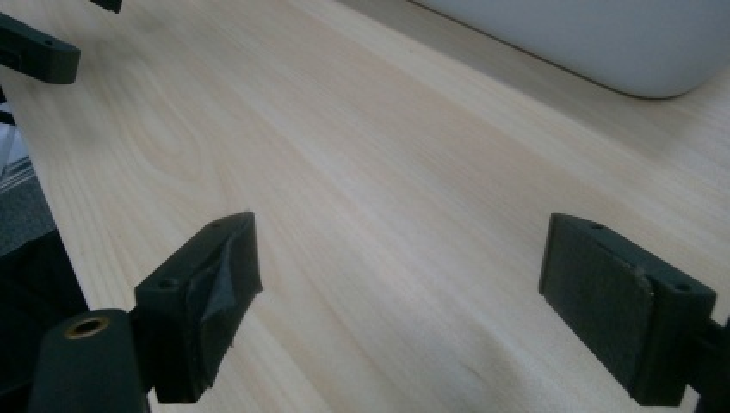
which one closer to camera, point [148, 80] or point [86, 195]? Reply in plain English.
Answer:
Of point [148, 80] and point [86, 195], the camera is closer to point [86, 195].
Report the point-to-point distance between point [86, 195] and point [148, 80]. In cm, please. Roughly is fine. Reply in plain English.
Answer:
From point [86, 195] to point [148, 80] it is 9 cm.
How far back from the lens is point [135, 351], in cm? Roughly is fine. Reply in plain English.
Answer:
Looking through the camera, point [135, 351] is about 6 cm away.
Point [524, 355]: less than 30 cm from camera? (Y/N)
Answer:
Y.
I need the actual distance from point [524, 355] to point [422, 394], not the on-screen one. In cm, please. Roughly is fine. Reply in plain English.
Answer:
The real-world distance between point [524, 355] and point [422, 394] is approximately 4 cm.
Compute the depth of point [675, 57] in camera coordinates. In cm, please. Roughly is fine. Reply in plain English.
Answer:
The distance between the lens and point [675, 57] is 16 cm.
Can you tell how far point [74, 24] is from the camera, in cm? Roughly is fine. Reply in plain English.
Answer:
The depth of point [74, 24] is 28 cm.
